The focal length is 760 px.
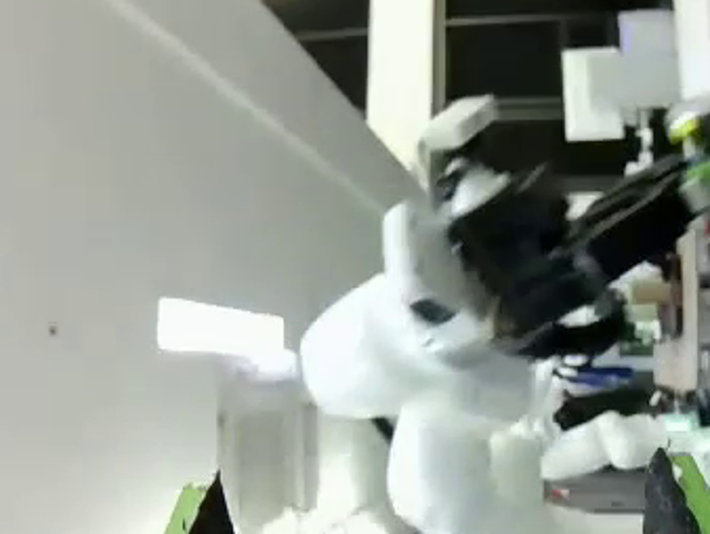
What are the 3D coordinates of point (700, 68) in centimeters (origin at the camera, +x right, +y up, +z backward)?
(103.8, 60.8, -210.5)

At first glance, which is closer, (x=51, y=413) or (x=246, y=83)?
(x=51, y=413)

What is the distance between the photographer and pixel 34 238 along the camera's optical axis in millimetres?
2060

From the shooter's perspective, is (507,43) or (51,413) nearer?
(51,413)

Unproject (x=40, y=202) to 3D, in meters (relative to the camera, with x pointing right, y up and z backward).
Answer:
(-0.909, 0.185, -2.088)

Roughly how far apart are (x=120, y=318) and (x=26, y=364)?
1.572ft

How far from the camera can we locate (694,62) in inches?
84.92

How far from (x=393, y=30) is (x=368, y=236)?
88.99 inches

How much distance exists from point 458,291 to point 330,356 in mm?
131

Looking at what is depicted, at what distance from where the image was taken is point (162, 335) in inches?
105.33

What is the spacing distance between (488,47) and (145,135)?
14.958 ft

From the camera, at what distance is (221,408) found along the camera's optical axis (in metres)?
3.011

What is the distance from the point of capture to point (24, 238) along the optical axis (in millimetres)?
2019

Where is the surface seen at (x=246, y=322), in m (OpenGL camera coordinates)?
(-0.468, -0.238, -3.275)

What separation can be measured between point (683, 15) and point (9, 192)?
209.0 cm

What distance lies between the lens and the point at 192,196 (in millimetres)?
2927

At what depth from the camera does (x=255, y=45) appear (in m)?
3.457

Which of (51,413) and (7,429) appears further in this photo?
(51,413)

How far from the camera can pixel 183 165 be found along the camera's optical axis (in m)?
2.875

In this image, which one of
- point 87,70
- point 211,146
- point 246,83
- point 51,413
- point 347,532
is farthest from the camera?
point 347,532

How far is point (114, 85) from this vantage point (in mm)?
2440

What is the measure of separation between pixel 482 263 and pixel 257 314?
9.773 feet

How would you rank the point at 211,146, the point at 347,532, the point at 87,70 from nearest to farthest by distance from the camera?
1. the point at 87,70
2. the point at 211,146
3. the point at 347,532
